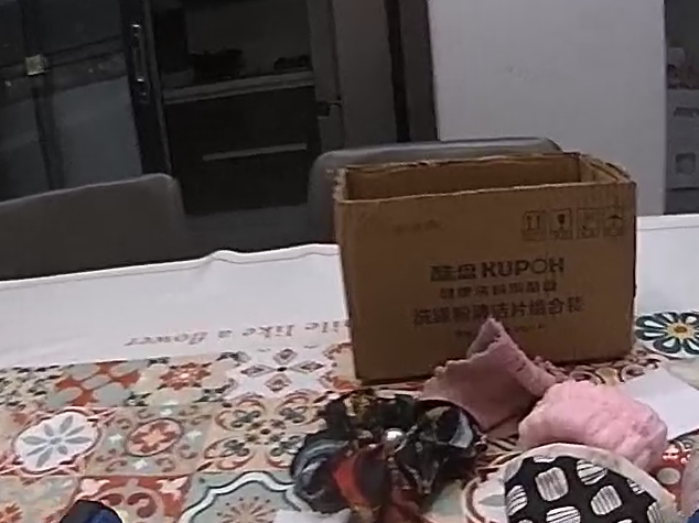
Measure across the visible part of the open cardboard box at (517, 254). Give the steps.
Physical size ≈ 22.7 cm
Opposite edges: (341, 271), (636, 244)
Size in pixels = √((636 - 341)² + (271 - 244)²) = 296 px
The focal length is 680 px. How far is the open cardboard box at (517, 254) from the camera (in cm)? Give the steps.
Distance = focal length × physical size / size in pixels = 680 × 22.7 / 296 = 52.1 cm
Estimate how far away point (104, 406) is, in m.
0.54
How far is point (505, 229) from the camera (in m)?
0.49
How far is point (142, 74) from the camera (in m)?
1.61
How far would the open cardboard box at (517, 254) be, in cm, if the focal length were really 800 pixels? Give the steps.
Distance = focal length × physical size / size in pixels = 800 × 22.7 / 296 = 61.4 cm
